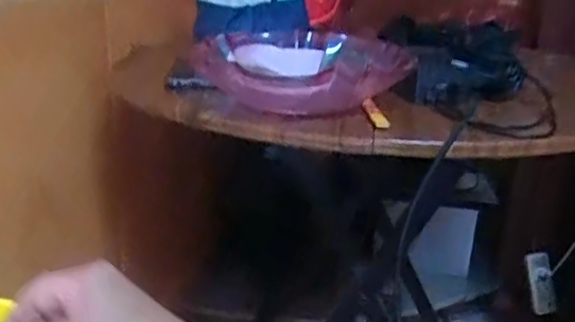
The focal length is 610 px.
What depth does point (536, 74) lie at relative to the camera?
0.786 m

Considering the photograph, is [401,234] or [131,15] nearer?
[401,234]

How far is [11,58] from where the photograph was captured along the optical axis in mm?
899

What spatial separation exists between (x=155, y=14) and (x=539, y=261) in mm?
984

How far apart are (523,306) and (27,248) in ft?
3.943

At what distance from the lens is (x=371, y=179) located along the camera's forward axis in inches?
27.73

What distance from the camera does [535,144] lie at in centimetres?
59.5

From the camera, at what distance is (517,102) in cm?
73.2

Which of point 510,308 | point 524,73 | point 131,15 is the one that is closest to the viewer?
point 524,73

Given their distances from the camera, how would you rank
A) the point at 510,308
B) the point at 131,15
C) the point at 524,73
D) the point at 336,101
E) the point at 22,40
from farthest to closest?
the point at 510,308 → the point at 131,15 → the point at 22,40 → the point at 524,73 → the point at 336,101

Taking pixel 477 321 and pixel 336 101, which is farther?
pixel 477 321

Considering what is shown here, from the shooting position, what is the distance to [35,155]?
0.918m

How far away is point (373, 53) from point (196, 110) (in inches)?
10.74

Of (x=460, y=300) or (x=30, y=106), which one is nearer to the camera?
(x=30, y=106)

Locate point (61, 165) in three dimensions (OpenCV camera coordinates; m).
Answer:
(-0.352, 0.007, 0.942)

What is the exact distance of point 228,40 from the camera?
803mm

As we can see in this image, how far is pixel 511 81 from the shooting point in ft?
2.572

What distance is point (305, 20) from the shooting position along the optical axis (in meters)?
1.040

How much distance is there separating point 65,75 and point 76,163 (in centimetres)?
14.2

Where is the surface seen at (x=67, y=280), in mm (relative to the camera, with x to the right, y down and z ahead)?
(-122, 66, 335)

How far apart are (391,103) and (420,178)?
116 millimetres

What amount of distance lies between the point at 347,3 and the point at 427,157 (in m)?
1.128

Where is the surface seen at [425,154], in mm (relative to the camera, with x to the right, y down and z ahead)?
(137, -7, 599)
